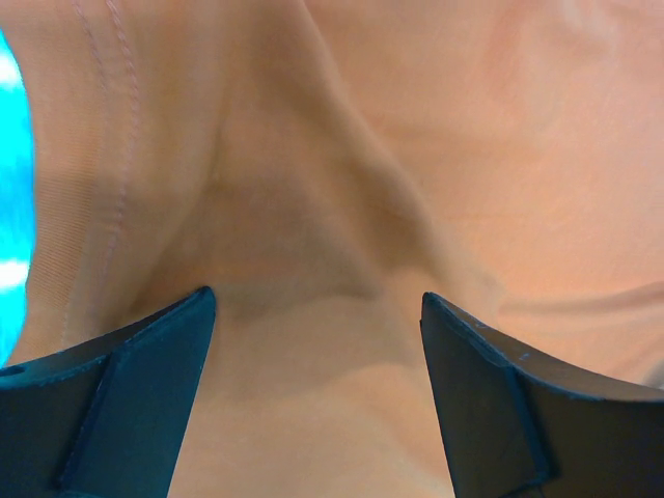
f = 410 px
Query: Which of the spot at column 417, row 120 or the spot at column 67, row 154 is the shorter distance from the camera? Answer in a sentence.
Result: The spot at column 67, row 154 is nearer the lens.
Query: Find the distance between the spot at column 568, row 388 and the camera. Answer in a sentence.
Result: I'd estimate 6.5 cm.
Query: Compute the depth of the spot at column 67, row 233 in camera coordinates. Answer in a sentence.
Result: The depth is 12.5 cm.
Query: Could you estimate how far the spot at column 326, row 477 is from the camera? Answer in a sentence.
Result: It's 20.9 cm away.
